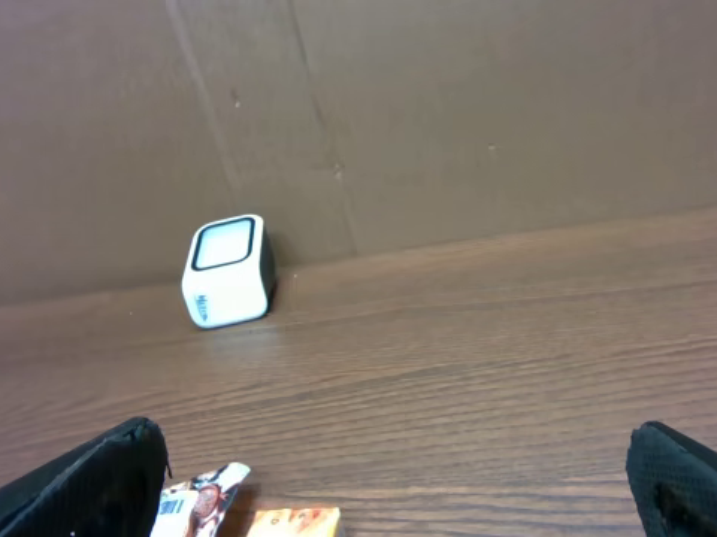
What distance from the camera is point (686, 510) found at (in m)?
0.073

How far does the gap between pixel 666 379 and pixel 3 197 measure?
2.766 feet

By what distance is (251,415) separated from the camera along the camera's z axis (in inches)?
16.09

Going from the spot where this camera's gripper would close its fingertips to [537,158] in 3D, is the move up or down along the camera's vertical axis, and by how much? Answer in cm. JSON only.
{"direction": "up", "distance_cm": 16.3}

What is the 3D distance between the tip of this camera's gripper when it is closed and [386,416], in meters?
0.283

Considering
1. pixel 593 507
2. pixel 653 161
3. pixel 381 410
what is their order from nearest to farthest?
pixel 593 507, pixel 381 410, pixel 653 161

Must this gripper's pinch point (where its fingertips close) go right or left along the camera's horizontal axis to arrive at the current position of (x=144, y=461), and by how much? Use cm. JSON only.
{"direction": "left", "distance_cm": 4.7}

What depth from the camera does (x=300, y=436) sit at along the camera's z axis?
1.218ft

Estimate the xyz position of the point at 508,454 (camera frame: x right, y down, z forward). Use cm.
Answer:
(9.7, 12.0, 30.5)

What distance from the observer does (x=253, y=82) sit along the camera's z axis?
578 millimetres

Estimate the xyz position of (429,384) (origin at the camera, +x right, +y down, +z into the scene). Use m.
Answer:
(0.058, 0.093, 0.387)

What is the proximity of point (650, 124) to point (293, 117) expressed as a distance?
0.409 metres

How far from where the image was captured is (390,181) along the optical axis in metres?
0.598

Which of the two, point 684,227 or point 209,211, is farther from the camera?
point 209,211

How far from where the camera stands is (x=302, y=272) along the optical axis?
0.650 metres

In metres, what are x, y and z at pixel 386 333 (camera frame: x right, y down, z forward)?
(0.028, 0.063, 0.469)

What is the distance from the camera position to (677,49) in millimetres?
472

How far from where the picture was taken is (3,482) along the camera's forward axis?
41.4 cm

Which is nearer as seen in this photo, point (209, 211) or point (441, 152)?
point (441, 152)

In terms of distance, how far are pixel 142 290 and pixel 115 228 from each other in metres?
0.094

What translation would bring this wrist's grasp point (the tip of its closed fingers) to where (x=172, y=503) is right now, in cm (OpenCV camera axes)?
(-12.0, 10.8, 20.9)

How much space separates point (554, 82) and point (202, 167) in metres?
0.440

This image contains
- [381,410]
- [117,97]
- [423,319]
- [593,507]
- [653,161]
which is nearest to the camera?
[593,507]

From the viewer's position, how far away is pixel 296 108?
22.88 inches

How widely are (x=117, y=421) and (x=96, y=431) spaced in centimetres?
1.8

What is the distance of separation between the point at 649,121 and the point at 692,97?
0.156 ft

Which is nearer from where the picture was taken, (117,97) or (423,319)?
(423,319)
